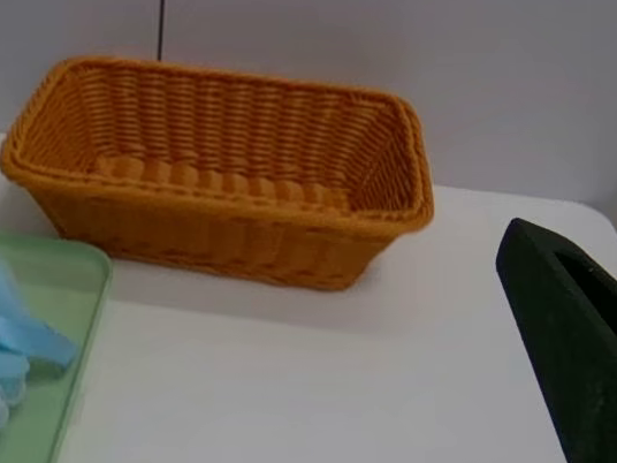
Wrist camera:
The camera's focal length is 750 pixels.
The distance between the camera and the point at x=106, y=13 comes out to 59.3 cm.
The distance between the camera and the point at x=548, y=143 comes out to 67.6 cm.
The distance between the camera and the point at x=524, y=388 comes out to 51.1 cm.
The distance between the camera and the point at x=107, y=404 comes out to 43.3 cm.
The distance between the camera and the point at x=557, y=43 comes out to 62.1 cm.
